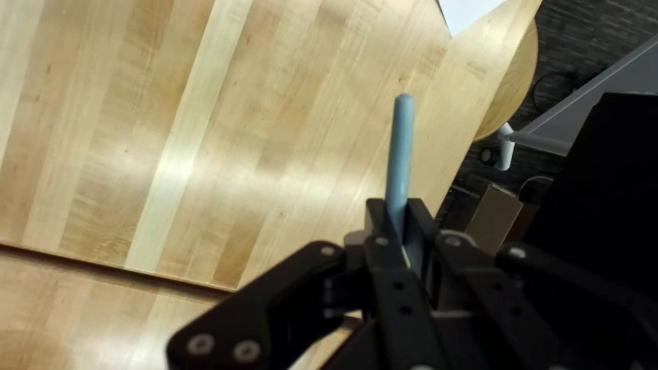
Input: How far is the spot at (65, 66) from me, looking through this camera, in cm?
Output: 27.6 centimeters.
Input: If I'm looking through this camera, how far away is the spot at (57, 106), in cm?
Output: 28.2 centimeters.
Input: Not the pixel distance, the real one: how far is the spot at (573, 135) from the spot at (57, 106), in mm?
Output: 1304 millimeters.
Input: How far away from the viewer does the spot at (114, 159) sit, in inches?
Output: 11.9 inches.
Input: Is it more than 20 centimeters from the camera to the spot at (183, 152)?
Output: Yes.
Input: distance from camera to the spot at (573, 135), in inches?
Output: 45.9 inches.
